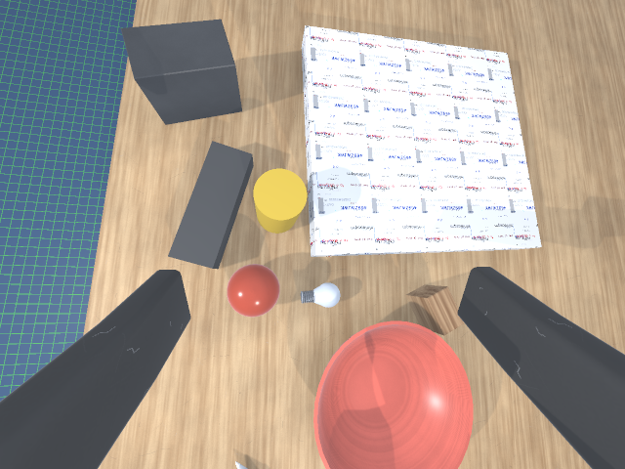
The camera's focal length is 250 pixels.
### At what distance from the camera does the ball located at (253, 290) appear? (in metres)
0.199m

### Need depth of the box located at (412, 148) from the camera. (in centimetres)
26.6cm

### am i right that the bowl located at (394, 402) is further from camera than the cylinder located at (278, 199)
yes

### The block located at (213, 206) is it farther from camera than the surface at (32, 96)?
no

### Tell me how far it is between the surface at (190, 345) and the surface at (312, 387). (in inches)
4.7in

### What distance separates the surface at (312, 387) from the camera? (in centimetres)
23.9cm

